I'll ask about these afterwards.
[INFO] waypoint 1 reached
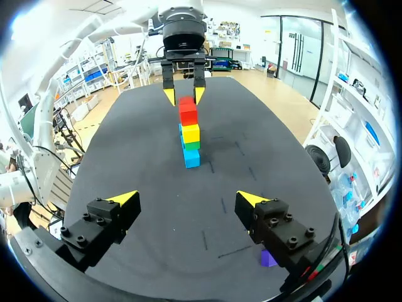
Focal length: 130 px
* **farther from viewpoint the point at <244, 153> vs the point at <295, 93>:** The point at <295, 93>
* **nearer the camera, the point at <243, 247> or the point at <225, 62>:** The point at <243, 247>
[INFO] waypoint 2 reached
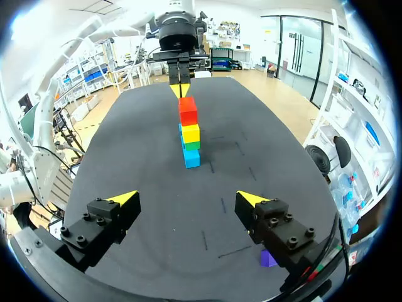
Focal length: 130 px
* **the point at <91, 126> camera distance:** 184.3 centimetres
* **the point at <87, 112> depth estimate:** 223.7 centimetres
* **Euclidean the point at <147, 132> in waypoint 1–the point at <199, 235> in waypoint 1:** 30.6 centimetres
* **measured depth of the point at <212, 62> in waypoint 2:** 335.8 centimetres
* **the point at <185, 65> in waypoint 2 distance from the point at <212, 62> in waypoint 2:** 393.6 centimetres
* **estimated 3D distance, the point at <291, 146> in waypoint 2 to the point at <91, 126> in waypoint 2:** 262.2 centimetres
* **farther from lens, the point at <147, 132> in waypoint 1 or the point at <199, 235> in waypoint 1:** The point at <147, 132> in waypoint 1
